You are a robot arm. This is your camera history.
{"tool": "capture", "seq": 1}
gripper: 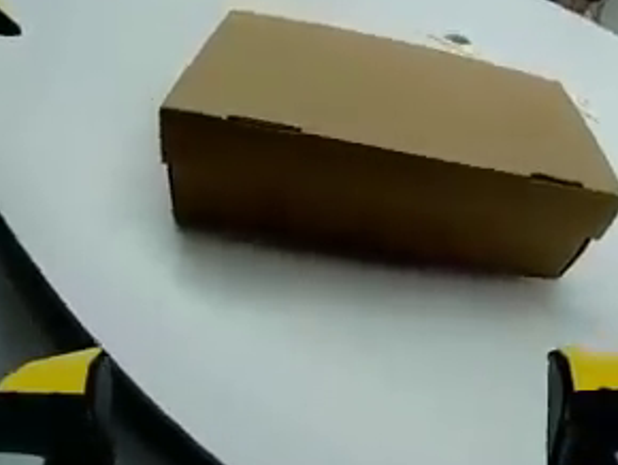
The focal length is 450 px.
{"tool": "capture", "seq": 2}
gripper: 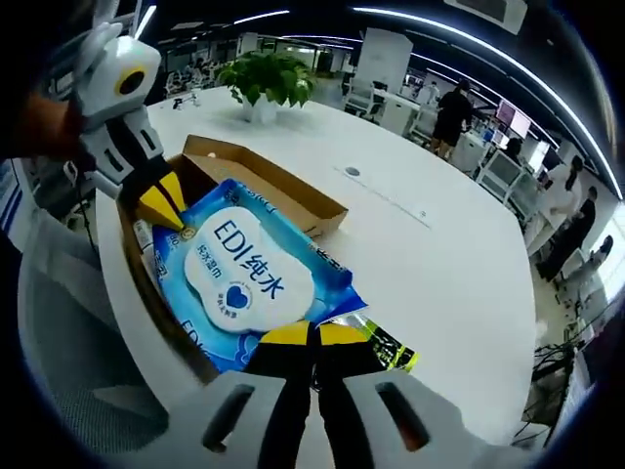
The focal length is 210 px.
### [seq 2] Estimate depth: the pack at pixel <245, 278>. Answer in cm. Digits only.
13.2

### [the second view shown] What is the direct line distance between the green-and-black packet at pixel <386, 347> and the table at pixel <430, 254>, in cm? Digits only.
21.9

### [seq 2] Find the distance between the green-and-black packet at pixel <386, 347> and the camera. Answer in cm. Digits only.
22.8

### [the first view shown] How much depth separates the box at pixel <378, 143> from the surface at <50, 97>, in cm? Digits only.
13.8

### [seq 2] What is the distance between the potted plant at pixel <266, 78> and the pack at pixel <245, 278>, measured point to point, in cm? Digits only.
68.2

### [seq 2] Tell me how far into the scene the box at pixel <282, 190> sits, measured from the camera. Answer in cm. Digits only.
39.7

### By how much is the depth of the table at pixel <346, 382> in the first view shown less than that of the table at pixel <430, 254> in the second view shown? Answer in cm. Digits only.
11.8

